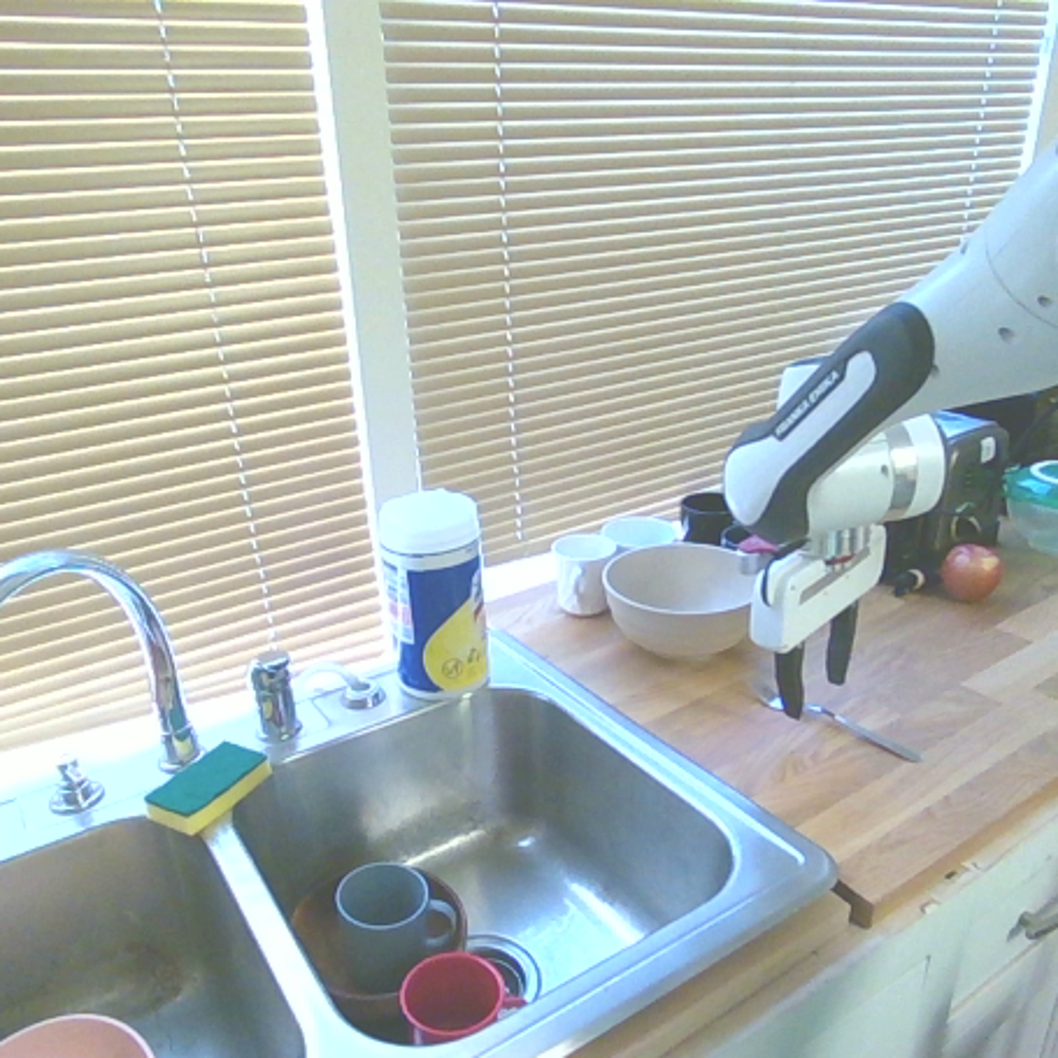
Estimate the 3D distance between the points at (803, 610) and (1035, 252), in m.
0.416
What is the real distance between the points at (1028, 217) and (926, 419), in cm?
26.0
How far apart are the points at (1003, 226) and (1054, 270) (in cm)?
4.1
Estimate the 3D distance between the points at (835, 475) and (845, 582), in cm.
22.2
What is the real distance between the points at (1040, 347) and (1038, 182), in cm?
9.0
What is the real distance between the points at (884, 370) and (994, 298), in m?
0.072
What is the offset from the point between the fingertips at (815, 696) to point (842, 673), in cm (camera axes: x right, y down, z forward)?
3.4, -2.2, 1.4
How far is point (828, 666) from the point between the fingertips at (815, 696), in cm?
4.3
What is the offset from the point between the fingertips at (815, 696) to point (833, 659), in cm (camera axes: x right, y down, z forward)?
2.5, -3.6, 1.6
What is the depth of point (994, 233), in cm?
50.7
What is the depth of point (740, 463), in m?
0.721
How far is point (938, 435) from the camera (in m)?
0.714
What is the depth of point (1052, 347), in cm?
51.1
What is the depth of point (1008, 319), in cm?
51.3
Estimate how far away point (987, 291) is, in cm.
51.7
